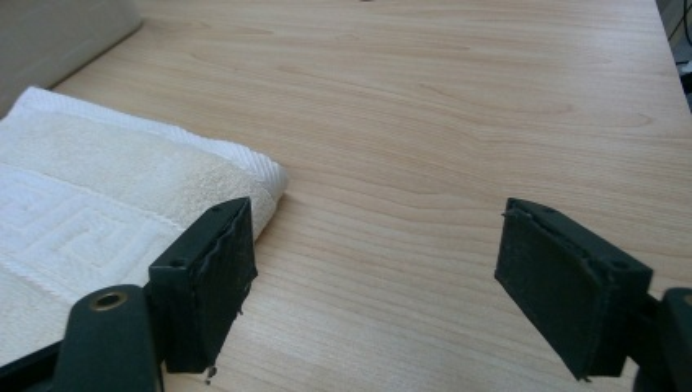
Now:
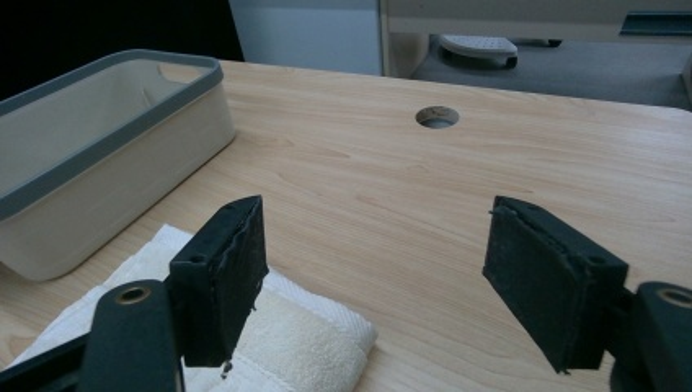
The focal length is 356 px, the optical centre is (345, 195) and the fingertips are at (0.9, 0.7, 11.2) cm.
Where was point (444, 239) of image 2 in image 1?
[372, 96]
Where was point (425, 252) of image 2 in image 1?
[350, 109]
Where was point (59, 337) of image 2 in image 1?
out of view
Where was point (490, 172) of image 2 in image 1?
[425, 34]
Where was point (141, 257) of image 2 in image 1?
[3, 125]
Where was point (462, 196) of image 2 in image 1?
[394, 58]
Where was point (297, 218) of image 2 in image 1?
[210, 92]
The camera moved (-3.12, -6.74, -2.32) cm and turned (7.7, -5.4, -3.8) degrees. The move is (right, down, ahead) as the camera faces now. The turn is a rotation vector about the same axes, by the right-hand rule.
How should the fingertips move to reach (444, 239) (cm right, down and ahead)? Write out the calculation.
Same point in image 1: (372, 96)
Lens distortion: small
Corrected for the turn = (372, 96) rotated by (-7.7, 5.4, 3.8) degrees = (410, 148)
Parallax in y = 148 - 239 = -91 px
Pixels from centre = 148 - 195 = -47 px
Depth = (focal length * move down - pixels from centre * move ahead) / parallax = (356 * (-6.74) - (-47) * (-2.32)) / (-91) = (-2399.44 - 109.04) / (-91) = -2508.48 / (-91) = 27.6 cm
Right of the camera = (x - centre x) * depth / focal length = (444 - 345) * 27.6 / 356 = 7.7 cm
Down from the camera = (y - centre y) * depth / focal length = (239 - 195) * 27.6 / 356 = 3.4 cm
Offset = (right, down, depth) - fingertips = (7.7, 3.4, 27.6) - (0.9, 0.7, 11.2) = (6.8, 2.7, 16.4) cm
Is that point where the fingertips would close? no
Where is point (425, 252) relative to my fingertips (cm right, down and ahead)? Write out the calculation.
Same point in image 1: (350, 109)
Lens distortion: small
Corrected for the turn = (350, 109) rotated by (-7.7, 5.4, 3.8) degrees = (387, 160)
Parallax in y = 160 - 252 = -92 px
Pixels from centre = 160 - 195 = -35 px
Depth = (focal length * move down - pixels from centre * move ahead) / parallax = (356 * (-6.74) - (-35) * (-2.32)) / (-92) = (-2399.44 - 81.2) / (-92) = -2480.64 / (-92) = 27.0 cm
Right of the camera = (x - centre x) * depth / focal length = (425 - 345) * 27.0 / 356 = 6.1 cm
Down from the camera = (y - centre y) * depth / focal length = (252 - 195) * 27.0 / 356 = 4.3 cm
Offset = (right, down, depth) - fingertips = (6.1, 4.3, 27.0) - (0.9, 0.7, 11.2) = (5.2, 3.6, 15.8) cm
Is that point where the fingertips would close? no
